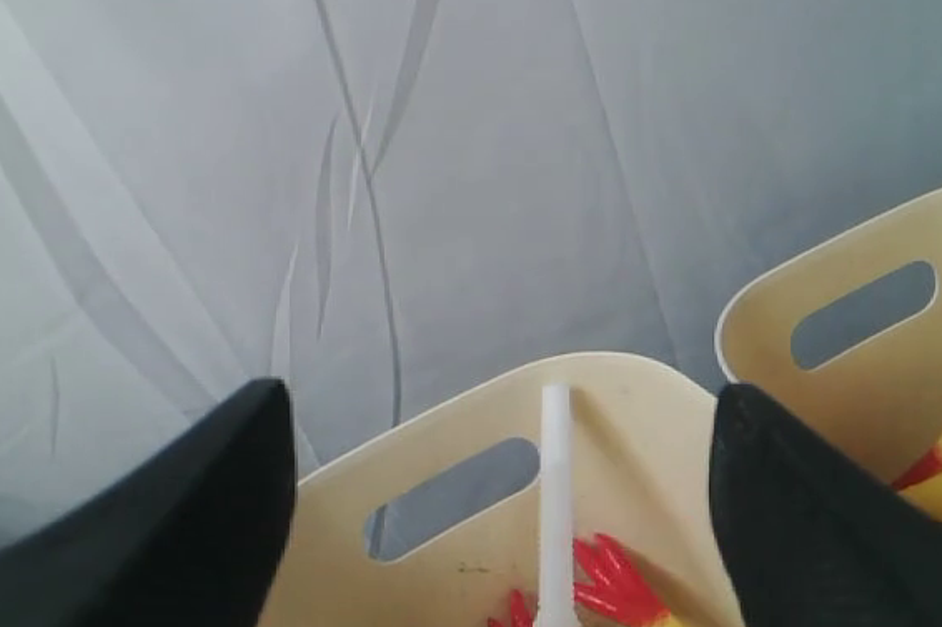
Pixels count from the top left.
> Should you shift left or right to be lined up with the white tube at (555, 506)?
Right
> The white tube at (555, 506) is how far from the camera? Round it.
About 30 cm
